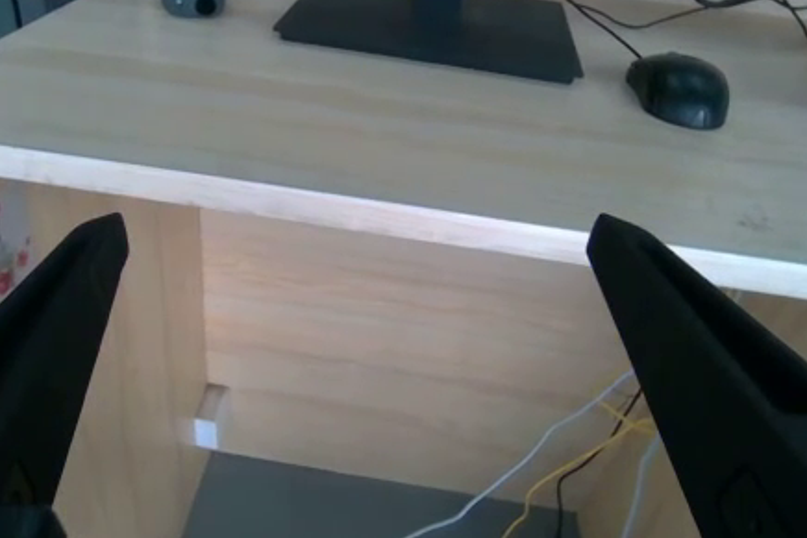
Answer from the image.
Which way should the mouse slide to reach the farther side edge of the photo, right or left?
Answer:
left
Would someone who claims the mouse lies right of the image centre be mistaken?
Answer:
no
